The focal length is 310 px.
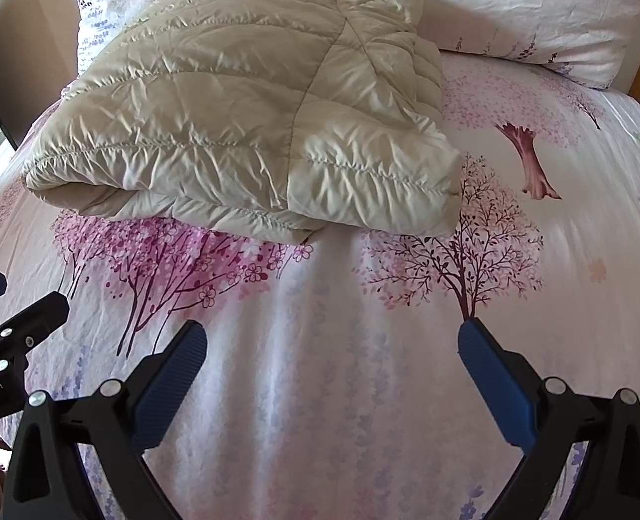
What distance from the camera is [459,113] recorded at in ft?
0.760

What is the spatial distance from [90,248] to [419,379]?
0.240 m

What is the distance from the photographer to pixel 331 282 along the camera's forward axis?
6.33 inches

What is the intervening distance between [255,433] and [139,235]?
152mm

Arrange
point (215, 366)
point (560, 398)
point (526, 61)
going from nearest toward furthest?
point (560, 398) < point (215, 366) < point (526, 61)

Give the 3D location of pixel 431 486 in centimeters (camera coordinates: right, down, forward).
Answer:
(4.8, 10.3, 10.3)

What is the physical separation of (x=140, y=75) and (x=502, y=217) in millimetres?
232

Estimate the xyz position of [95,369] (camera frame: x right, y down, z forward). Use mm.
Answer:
(-138, 70, 142)

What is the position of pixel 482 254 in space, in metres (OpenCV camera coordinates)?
(0.094, -0.002, 0.160)

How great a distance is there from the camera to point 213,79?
0.126 meters

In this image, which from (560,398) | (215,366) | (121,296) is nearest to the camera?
(560,398)

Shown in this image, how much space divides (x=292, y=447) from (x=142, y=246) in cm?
15.7

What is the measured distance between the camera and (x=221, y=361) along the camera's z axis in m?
0.144

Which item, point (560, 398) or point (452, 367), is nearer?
point (560, 398)

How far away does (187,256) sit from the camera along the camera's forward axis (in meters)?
0.178

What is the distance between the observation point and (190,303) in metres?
0.161

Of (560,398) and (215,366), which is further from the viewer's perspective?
(215,366)

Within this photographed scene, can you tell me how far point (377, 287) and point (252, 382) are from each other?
79mm

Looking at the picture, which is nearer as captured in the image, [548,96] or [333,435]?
[333,435]

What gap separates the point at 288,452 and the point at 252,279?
9.3 cm

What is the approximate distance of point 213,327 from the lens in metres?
0.154

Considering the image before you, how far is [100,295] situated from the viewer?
16.8cm

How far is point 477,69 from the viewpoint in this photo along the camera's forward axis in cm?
28.0
